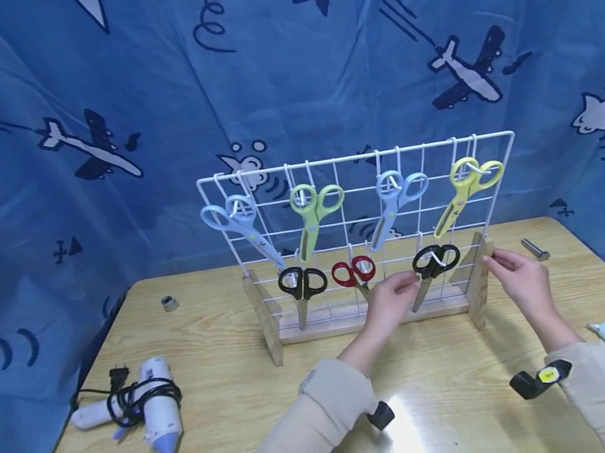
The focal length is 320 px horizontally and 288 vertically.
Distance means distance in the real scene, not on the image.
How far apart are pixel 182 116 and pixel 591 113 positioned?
65.3cm

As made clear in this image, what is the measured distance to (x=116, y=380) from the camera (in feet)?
1.877

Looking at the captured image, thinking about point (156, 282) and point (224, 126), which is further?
point (156, 282)

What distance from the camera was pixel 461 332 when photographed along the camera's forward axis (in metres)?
0.512

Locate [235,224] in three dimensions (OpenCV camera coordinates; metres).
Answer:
(-0.076, -0.003, 0.381)

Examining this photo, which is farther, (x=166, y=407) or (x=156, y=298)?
(x=156, y=298)

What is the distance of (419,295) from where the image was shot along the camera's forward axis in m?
0.505

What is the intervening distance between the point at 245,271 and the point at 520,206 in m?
0.612

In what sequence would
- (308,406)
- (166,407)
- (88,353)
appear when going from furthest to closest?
1. (88,353)
2. (166,407)
3. (308,406)

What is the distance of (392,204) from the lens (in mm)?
365

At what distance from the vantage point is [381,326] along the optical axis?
0.403m

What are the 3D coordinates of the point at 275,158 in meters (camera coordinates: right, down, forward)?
(-0.047, -0.133, 0.570)

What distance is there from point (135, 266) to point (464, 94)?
752 millimetres

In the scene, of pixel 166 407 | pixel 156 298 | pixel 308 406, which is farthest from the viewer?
pixel 156 298

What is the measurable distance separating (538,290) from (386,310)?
0.195 metres

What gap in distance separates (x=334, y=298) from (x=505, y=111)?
1.637ft

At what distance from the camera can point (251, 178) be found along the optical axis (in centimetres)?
59.2

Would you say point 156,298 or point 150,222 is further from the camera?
point 156,298

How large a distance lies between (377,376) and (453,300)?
196 mm

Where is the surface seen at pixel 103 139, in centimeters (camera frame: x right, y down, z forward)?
(-31.0, -15.3, 54.5)

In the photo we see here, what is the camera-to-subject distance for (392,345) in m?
0.532

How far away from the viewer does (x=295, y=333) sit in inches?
22.15

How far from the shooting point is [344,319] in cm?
55.5
